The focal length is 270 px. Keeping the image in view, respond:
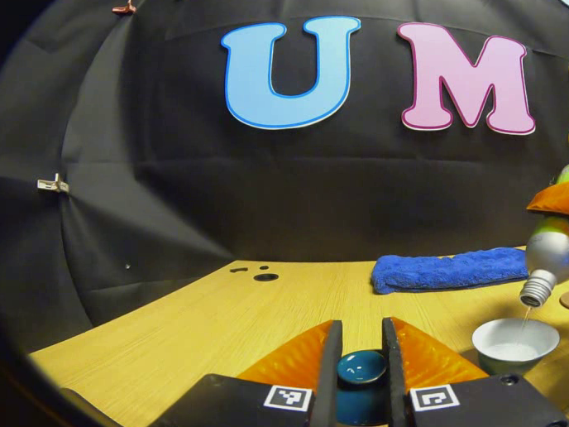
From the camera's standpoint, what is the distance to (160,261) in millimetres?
700

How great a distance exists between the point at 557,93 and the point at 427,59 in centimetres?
41.9

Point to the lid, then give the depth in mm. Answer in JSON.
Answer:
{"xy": [362, 369], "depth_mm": 95}

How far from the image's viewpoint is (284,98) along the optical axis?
537mm

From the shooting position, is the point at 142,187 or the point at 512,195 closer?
the point at 512,195

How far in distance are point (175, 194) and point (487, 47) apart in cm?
90.5

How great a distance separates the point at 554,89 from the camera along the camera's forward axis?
1.188 ft

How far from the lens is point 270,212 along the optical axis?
64.7cm

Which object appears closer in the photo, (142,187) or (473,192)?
(473,192)

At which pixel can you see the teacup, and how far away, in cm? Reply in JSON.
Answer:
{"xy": [514, 343], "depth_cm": 14.7}

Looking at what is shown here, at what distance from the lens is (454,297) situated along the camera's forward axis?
1.163 feet

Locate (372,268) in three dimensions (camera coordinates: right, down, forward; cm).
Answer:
(19.8, 14.8, 58.9)

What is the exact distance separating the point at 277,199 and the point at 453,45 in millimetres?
608

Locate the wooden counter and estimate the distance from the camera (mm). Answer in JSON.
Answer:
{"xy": [205, 326], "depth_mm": 344}

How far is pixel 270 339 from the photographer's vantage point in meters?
0.305

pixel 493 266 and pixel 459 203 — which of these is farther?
pixel 459 203

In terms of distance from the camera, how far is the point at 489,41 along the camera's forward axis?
387mm

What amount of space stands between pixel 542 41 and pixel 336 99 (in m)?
0.679

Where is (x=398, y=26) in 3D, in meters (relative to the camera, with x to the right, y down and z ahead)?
(0.224, -0.504, 0.445)

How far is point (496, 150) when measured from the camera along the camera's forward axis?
18.72 inches
